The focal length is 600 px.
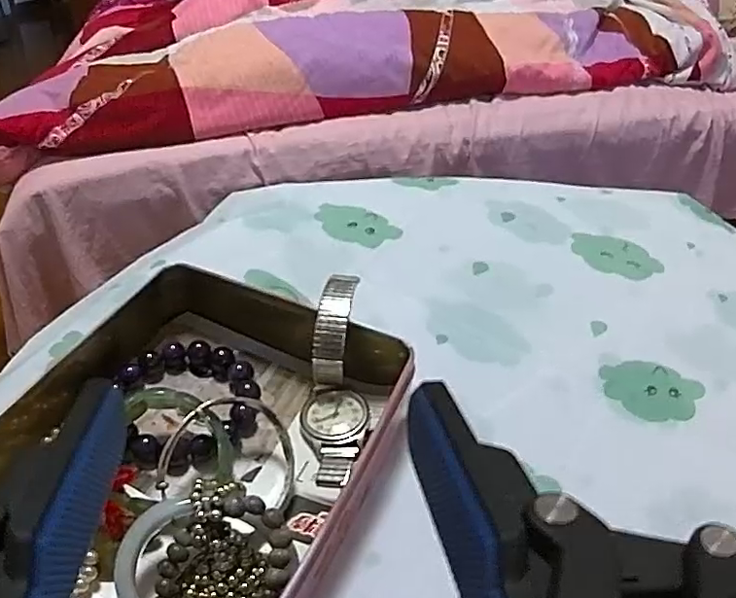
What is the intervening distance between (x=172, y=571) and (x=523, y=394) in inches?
7.84

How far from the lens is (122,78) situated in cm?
87.9

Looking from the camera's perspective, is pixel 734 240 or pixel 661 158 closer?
pixel 734 240

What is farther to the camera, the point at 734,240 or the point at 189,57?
the point at 189,57

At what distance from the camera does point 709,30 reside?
108.9 cm

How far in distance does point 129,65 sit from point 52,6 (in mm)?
3855

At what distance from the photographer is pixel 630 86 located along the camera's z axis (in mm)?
1077

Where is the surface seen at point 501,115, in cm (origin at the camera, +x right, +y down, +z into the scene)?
(23.6, -30.6, 97.4)

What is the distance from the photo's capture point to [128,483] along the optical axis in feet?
0.836

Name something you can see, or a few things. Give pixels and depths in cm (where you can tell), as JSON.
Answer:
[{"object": "silver watch", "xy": [336, 415], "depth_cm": 29.6}, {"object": "pink metal tin", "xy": [378, 459]}]

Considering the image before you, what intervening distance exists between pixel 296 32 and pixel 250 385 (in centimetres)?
78.9

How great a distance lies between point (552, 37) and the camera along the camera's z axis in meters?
1.056

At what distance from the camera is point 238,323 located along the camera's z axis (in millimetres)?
330

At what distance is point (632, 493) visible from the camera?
265mm

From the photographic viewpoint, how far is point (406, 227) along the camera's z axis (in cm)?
42.7

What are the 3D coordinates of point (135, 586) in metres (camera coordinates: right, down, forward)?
(-0.085, 0.115, 0.201)

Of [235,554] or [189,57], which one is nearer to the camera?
[235,554]

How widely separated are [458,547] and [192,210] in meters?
0.848
